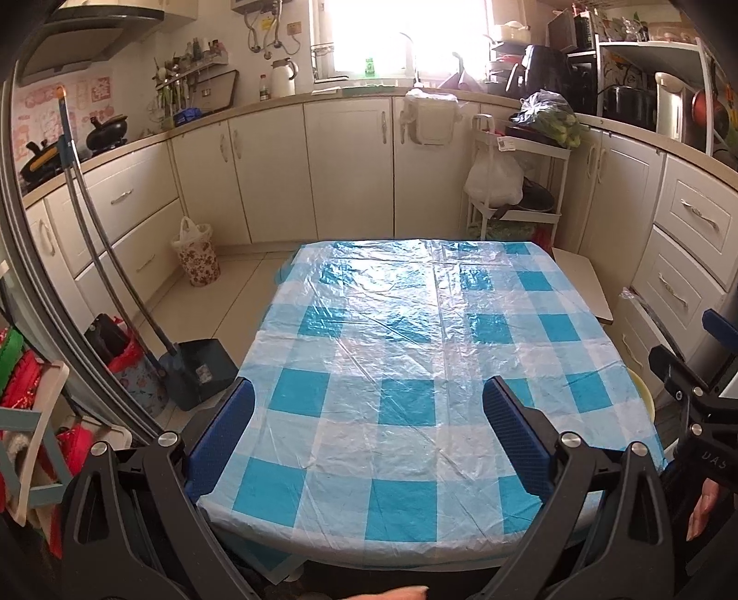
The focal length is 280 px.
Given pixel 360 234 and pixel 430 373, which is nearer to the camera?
pixel 430 373

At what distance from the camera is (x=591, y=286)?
682mm

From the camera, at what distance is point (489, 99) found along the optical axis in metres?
0.878

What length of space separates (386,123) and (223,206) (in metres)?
0.887

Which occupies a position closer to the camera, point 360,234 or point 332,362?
point 332,362

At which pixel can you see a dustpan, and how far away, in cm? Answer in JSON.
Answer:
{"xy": [199, 369], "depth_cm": 82.1}

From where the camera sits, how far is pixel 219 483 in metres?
0.191

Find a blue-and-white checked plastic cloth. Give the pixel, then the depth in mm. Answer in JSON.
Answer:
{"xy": [415, 351], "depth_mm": 325}

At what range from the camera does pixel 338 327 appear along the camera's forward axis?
36.1 centimetres

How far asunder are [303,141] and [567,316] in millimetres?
1159

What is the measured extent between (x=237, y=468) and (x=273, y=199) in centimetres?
125.3

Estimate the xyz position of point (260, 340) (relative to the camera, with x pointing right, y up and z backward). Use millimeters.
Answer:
(-136, -52, -344)

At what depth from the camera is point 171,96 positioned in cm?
111.3

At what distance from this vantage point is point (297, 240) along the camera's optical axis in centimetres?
138.0

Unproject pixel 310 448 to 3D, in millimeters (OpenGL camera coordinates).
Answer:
(-51, -135, -231)

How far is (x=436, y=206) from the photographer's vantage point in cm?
119.5

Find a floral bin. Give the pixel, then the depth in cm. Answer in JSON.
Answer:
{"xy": [196, 252], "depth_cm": 113.7}

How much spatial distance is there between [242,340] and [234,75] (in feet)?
5.184

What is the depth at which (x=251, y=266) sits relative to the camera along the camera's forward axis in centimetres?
136.2

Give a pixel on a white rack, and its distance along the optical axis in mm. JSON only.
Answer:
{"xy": [517, 185], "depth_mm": 866}
